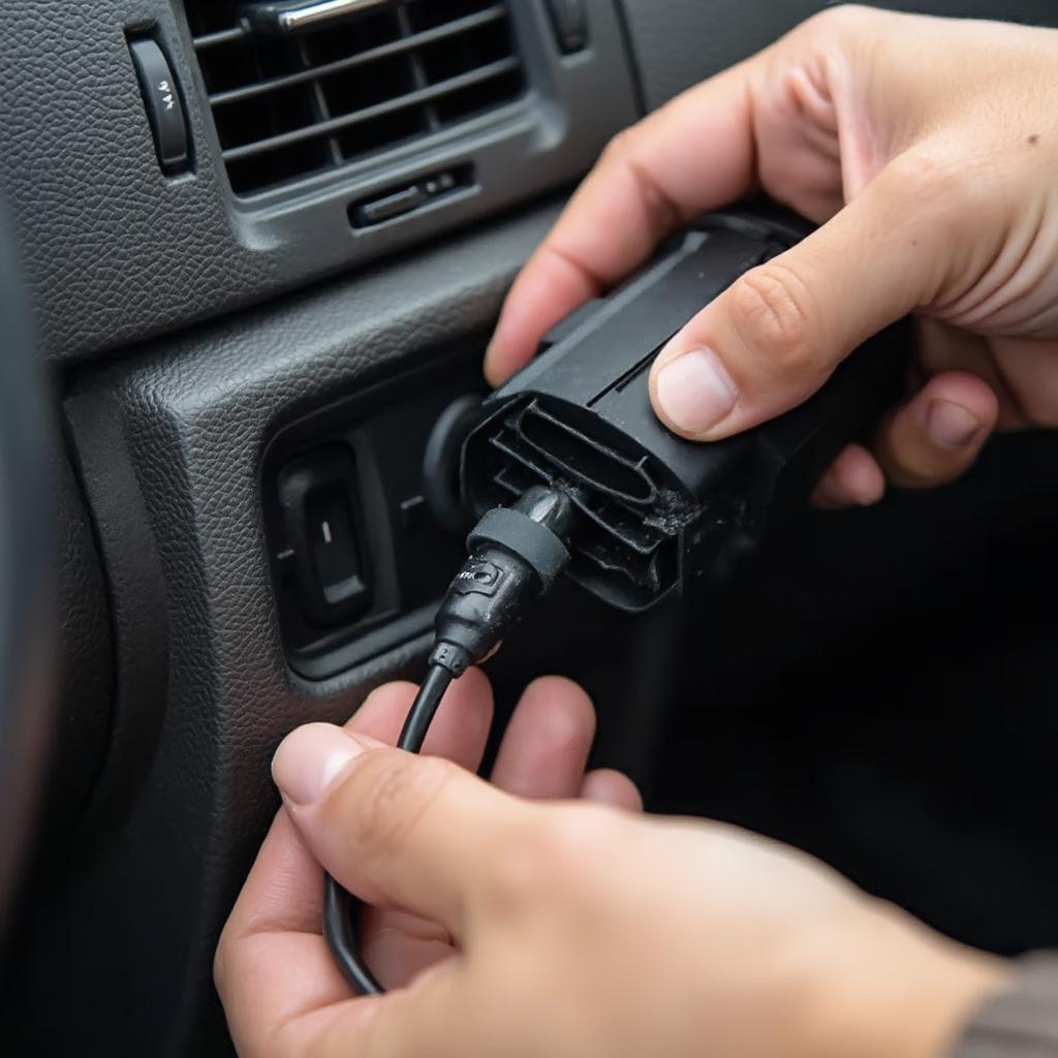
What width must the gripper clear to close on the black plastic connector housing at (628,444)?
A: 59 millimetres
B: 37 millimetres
A
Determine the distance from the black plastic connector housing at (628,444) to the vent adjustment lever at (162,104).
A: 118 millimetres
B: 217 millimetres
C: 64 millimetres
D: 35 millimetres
A
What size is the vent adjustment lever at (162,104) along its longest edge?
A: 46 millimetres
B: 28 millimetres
B
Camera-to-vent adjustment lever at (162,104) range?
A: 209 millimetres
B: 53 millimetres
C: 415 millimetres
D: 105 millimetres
C
